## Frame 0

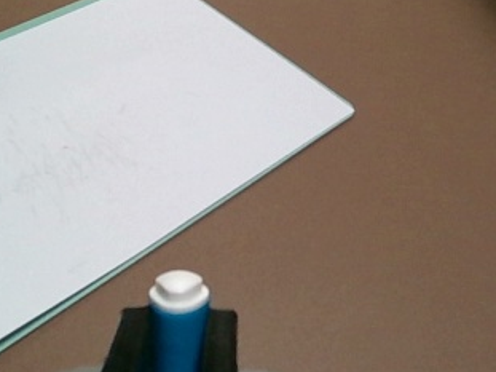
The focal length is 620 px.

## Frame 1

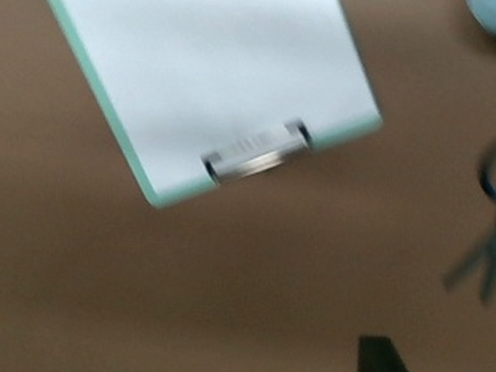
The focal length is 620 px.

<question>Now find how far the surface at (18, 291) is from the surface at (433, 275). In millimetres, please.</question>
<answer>401</answer>
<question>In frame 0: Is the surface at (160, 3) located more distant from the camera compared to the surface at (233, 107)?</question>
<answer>yes</answer>
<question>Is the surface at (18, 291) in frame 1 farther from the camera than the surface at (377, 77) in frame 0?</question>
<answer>yes</answer>
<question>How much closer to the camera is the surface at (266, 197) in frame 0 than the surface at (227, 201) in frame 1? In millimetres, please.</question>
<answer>209</answer>
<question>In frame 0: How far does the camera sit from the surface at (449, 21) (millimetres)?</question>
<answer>491</answer>
